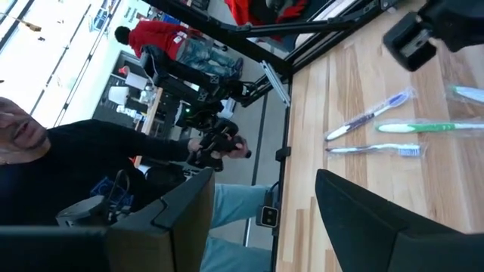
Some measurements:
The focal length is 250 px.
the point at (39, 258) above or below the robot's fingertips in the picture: below
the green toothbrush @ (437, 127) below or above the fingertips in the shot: above
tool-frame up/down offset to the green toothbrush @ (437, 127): 5.6 cm down
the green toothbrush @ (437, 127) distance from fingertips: 36.9 cm
